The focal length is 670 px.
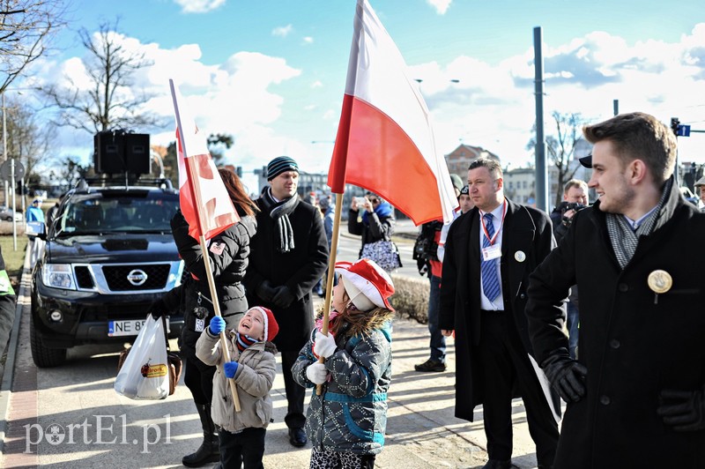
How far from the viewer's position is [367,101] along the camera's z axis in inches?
138

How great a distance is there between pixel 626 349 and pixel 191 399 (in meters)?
4.80

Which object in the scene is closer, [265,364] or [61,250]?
[265,364]

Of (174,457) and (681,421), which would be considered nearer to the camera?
(681,421)

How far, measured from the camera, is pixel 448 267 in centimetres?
486

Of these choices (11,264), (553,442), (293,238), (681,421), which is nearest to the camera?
(681,421)

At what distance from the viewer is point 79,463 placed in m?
4.76

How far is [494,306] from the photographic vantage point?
4.51 m

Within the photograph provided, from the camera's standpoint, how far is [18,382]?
6902 mm

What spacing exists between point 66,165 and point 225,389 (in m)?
63.6

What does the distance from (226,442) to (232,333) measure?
65cm

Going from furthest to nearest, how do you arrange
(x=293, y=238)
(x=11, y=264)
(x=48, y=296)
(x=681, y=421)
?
(x=11, y=264) → (x=48, y=296) → (x=293, y=238) → (x=681, y=421)

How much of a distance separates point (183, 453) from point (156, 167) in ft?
193

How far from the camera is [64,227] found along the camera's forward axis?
8.28m

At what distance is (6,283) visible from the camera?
3203mm

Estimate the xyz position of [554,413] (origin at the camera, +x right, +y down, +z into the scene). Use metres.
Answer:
(1.23, 1.09, 4.09)

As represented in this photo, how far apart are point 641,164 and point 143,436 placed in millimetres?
4365

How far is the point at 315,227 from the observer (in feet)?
17.8

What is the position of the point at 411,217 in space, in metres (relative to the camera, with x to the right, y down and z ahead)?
(0.32, -0.09, 3.61)

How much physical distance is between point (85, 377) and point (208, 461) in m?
2.95

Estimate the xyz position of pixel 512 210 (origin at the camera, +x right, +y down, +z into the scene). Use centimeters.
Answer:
(111, -17, 463)

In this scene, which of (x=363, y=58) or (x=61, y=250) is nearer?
(x=363, y=58)

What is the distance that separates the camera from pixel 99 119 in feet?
88.5
